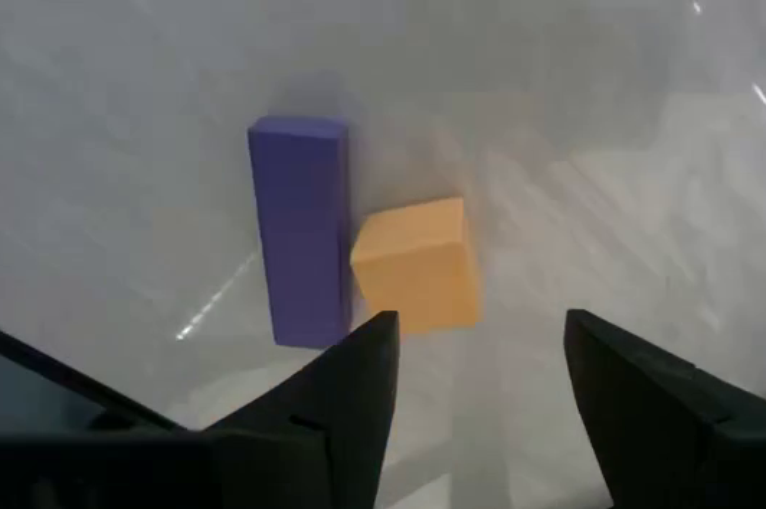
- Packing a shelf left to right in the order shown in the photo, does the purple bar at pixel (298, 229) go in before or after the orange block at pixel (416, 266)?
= before
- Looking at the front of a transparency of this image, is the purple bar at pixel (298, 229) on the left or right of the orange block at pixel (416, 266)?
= left
